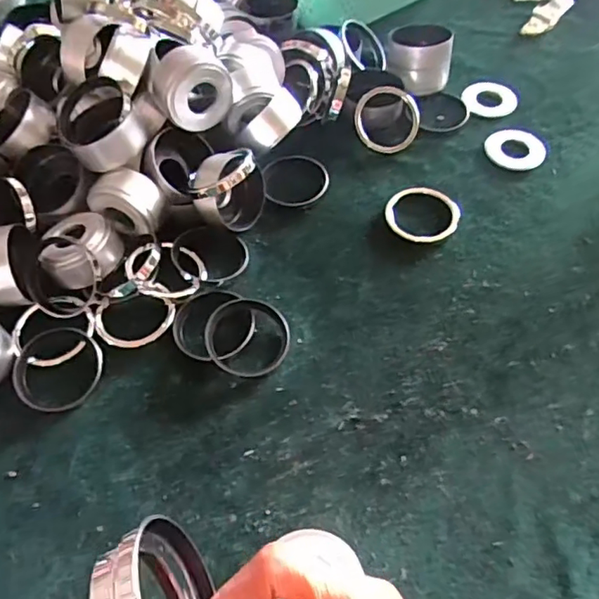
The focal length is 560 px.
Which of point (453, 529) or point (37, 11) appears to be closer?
point (453, 529)

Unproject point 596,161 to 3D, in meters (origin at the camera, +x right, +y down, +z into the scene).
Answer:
(0.301, -0.140, 0.565)

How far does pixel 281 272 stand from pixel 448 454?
21.0 cm

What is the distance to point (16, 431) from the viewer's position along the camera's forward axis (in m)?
0.424

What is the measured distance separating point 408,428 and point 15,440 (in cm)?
29.6

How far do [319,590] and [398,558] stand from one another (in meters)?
0.168

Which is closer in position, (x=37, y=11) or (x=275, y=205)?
(x=275, y=205)

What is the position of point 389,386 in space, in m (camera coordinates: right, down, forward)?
(0.070, 0.068, 0.437)

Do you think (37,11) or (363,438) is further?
(37,11)

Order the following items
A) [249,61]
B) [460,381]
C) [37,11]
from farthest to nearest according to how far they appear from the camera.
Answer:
[37,11] > [249,61] > [460,381]

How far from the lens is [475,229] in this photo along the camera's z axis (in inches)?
20.40

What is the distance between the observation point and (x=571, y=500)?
0.384m

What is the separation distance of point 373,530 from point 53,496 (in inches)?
8.98

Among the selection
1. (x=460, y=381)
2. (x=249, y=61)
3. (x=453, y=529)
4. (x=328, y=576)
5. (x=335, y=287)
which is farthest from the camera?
(x=249, y=61)

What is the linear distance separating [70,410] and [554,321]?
1.305ft

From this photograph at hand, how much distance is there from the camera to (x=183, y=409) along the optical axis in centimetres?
43.4

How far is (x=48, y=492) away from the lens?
1.315 ft

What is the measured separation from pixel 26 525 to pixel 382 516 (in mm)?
248

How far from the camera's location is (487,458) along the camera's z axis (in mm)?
403

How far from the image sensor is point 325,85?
1.896 ft

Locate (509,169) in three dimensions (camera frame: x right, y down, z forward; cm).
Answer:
(21.1, -13.1, 56.1)

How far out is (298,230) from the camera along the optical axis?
0.528m

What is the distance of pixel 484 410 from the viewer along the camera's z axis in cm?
42.2
